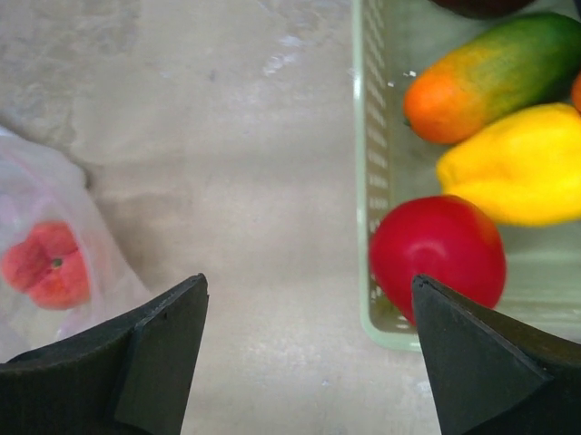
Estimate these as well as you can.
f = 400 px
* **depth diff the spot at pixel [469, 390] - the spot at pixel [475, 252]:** -104 mm
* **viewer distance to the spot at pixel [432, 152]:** 294 mm
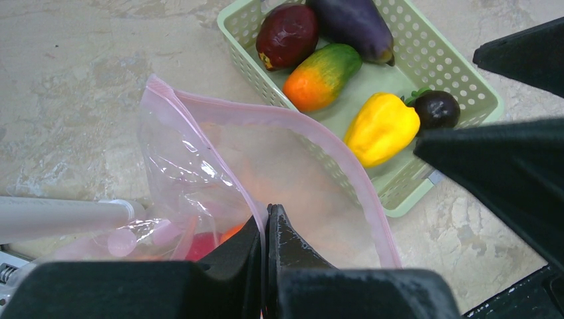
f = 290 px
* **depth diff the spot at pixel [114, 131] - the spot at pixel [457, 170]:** 235 mm
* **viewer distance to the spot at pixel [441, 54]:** 353 mm
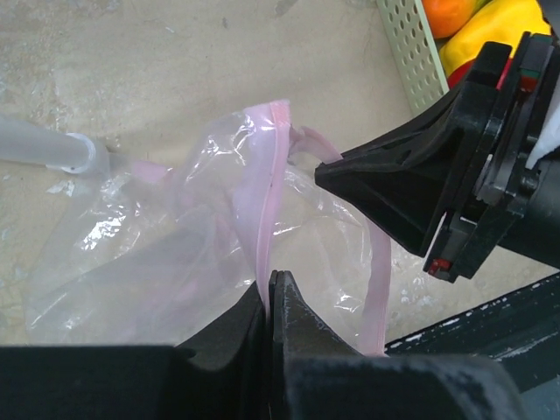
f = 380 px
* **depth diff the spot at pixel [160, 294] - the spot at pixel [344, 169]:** 167 mm
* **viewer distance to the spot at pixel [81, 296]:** 366 mm
